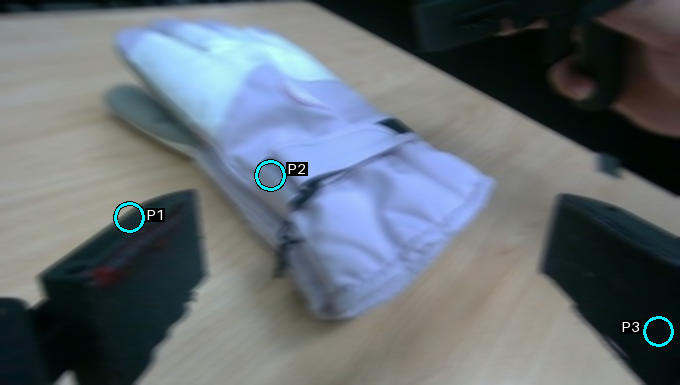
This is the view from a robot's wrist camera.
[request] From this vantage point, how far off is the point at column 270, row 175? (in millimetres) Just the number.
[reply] 164
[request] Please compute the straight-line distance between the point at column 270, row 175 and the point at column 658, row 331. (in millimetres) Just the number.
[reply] 140
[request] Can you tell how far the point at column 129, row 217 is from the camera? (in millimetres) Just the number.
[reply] 71
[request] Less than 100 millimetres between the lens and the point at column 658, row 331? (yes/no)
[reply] Yes
